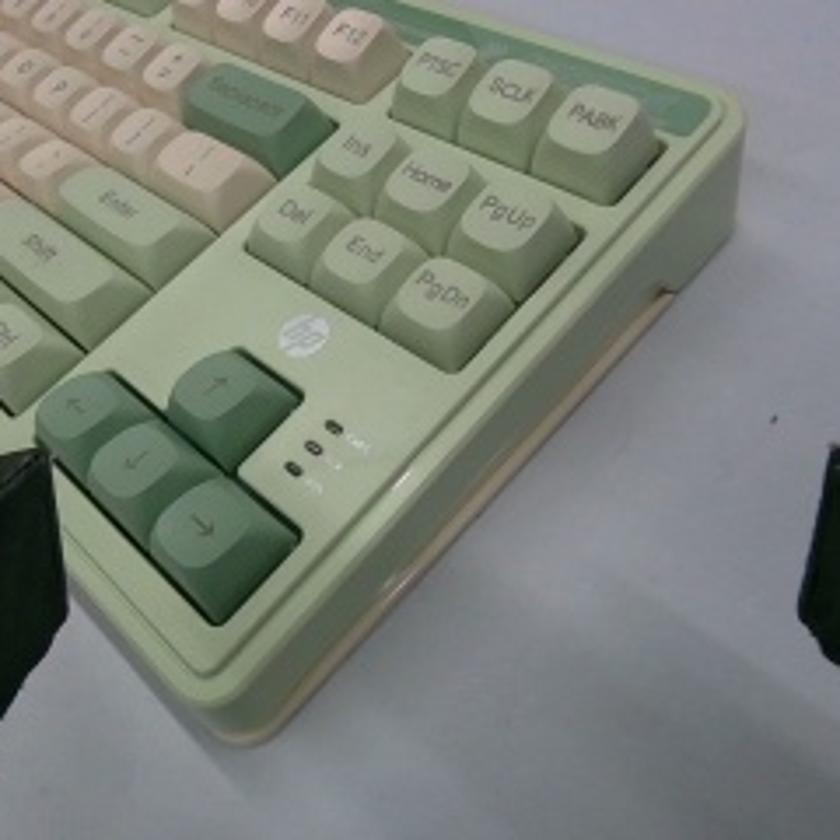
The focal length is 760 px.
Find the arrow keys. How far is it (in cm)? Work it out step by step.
Position in the image: (169, 463)
Edge pixels: (109, 513), (179, 440)
Apparent span = sqrt((179 - 109)^2 + (513 - 440)^2) = 101 px
Actual span ≈ 1.7 cm
Depth = focal length * actual span / apparent span = 760 * 1.7 / 101 = 12.8 cm
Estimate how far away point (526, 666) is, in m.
0.126
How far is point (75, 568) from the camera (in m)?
0.127
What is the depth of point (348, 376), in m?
0.135
